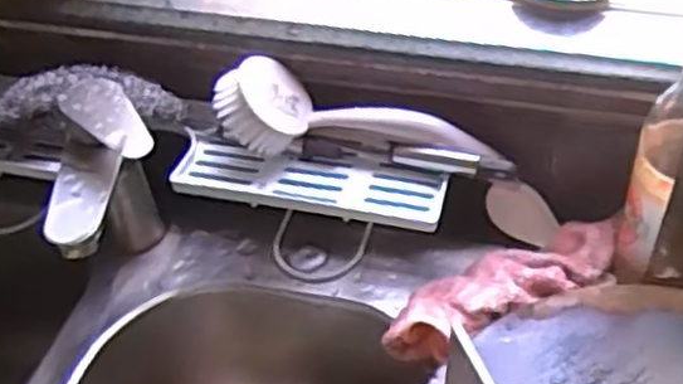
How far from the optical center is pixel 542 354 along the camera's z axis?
57.5 cm

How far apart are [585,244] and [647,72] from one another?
14.6cm

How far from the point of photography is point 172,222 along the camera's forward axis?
2.440ft

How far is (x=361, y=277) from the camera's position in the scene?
0.696m

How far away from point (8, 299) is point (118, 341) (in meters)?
0.241

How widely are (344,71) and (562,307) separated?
0.826ft

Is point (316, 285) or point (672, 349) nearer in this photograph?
point (672, 349)

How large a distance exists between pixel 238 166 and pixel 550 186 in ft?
0.841

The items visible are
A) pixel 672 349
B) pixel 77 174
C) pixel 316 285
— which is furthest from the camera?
pixel 316 285

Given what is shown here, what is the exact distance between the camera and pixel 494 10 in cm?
69.0

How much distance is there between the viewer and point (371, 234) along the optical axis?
2.373ft

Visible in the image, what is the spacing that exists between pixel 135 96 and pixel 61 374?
214 mm

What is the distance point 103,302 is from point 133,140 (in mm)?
157

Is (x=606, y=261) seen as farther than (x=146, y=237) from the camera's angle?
No

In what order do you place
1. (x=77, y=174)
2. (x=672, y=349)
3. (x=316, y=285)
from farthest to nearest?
(x=316, y=285), (x=77, y=174), (x=672, y=349)

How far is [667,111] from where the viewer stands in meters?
0.554

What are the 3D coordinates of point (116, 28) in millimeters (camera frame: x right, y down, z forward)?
(-184, -136, 725)

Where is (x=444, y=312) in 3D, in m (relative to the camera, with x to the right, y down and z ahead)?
(0.076, 0.088, 0.609)

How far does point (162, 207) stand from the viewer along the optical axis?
2.383 feet

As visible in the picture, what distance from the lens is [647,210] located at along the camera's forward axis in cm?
58.7

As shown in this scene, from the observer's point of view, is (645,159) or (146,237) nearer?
(645,159)

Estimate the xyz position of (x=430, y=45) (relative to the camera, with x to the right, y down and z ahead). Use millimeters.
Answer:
(70, -113, 649)

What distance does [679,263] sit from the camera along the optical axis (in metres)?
0.630
